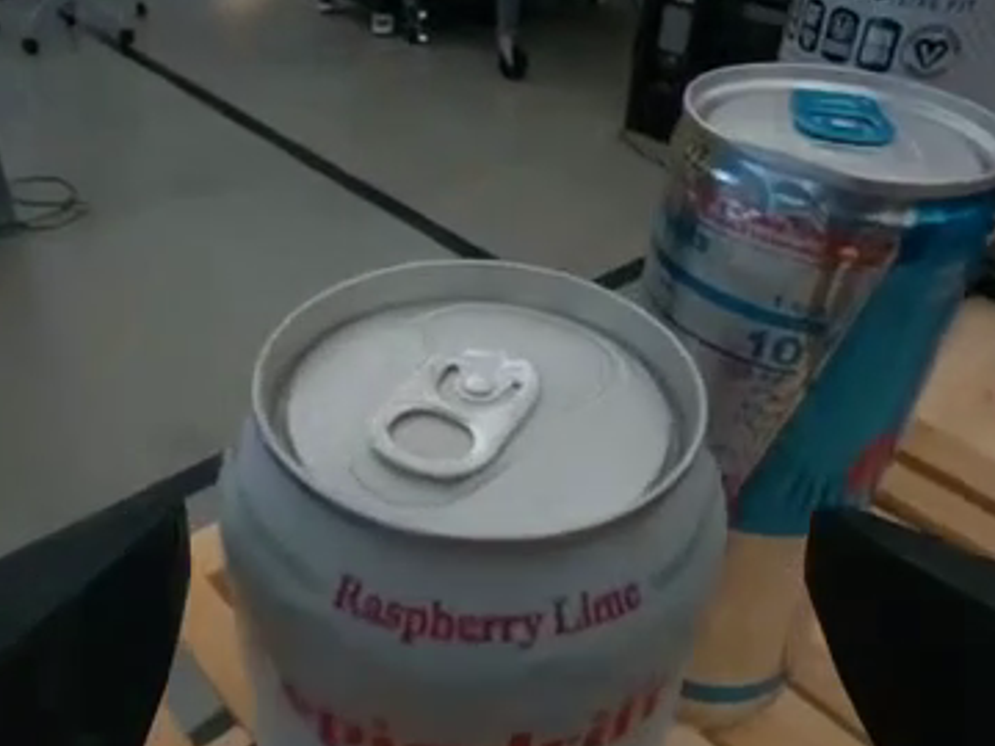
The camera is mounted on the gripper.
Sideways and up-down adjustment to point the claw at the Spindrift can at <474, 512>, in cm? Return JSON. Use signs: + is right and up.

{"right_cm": -0.7, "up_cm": 1.3}

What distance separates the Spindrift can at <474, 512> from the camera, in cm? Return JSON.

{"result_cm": 9.1}

